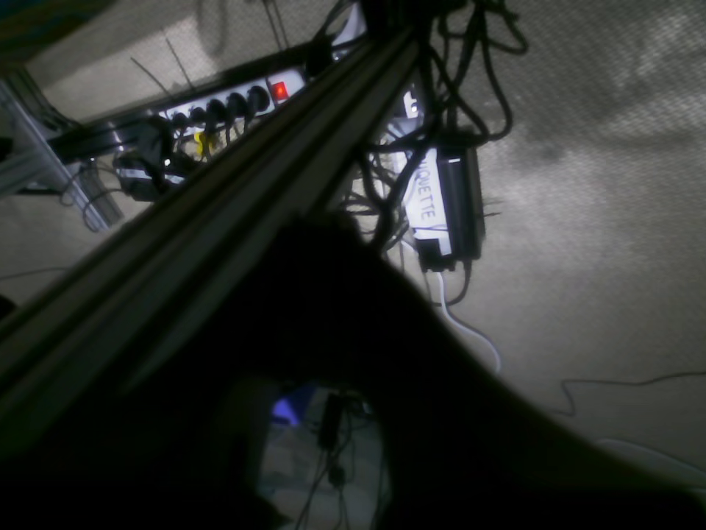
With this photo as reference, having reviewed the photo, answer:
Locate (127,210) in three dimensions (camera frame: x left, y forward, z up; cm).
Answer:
(52.2, 89.6, 12.5)

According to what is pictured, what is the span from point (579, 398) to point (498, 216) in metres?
0.444

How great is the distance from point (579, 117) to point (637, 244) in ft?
0.726

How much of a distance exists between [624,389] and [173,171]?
956 millimetres

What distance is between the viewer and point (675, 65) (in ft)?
1.641

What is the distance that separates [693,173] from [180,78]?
781 mm

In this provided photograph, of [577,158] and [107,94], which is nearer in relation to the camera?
[577,158]

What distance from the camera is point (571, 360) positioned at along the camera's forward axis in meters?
0.791

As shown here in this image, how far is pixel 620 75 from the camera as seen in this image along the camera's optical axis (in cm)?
52.1

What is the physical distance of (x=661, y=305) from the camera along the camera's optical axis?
2.231ft

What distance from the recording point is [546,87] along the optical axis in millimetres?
547

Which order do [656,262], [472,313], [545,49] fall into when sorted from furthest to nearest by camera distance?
[472,313], [656,262], [545,49]

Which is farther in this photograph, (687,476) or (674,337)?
(687,476)

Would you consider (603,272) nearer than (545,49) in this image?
No

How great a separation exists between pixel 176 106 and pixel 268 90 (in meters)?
0.199

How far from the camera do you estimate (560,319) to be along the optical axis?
74.6cm

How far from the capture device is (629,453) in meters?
0.890

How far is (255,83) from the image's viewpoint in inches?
24.52

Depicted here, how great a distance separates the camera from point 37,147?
823 millimetres

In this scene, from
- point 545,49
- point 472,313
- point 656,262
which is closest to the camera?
point 545,49

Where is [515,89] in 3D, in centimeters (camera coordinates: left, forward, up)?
(-21.7, 55.7, 23.6)

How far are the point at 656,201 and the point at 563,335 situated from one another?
0.279 meters

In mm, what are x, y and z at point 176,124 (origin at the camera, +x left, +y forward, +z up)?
(319, 705, 254)
